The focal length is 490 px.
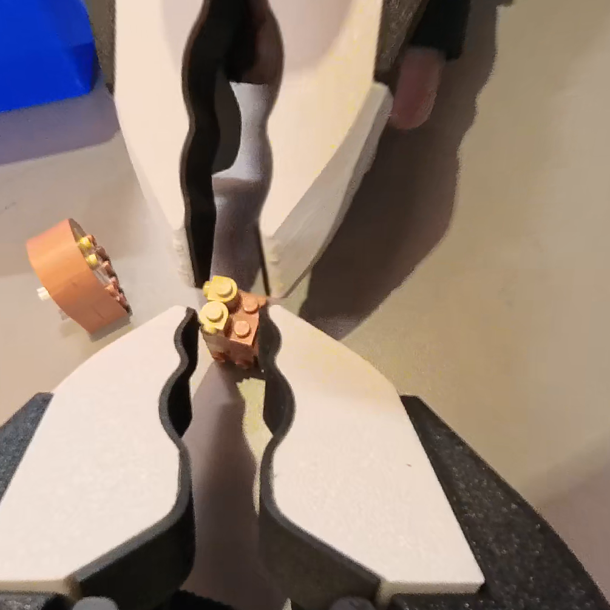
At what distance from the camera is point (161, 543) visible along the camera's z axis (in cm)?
6.3

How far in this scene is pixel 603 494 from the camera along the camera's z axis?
0.140 metres

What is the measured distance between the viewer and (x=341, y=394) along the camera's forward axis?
3.76 inches

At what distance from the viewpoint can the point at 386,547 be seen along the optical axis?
66mm

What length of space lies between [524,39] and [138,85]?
15.7cm

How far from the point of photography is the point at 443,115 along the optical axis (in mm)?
203

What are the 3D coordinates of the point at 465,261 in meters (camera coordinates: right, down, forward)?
(0.051, -0.013, 0.174)

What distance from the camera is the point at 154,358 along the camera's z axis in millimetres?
99

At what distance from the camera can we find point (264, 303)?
0.476 feet

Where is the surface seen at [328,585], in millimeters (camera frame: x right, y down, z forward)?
(3, 39, 65)

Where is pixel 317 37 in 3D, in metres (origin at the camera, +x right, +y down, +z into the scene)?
(0.001, -0.058, 0.116)

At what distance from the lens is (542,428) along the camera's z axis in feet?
0.486

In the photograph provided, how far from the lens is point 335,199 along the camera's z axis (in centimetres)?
12.5
